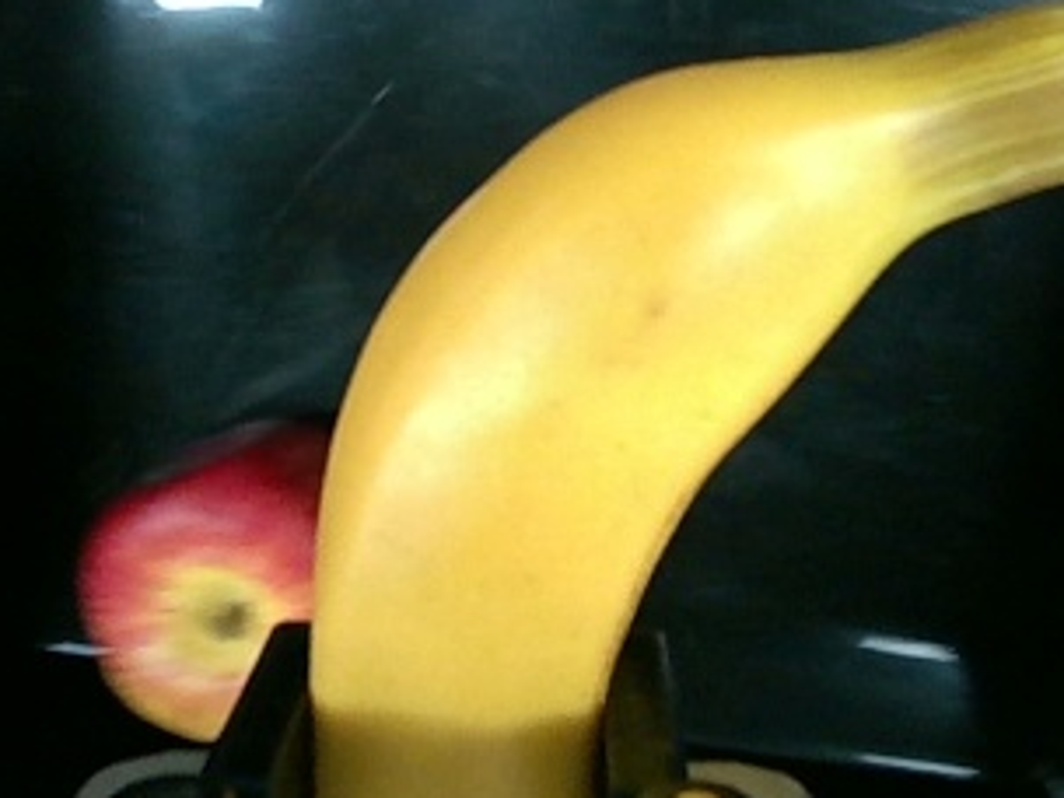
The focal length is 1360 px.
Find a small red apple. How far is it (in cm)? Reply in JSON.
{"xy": [201, 558], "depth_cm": 29.8}
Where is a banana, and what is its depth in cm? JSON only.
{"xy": [621, 302], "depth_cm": 12.8}
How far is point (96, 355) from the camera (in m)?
0.362
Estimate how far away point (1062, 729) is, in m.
0.350
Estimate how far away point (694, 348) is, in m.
0.129
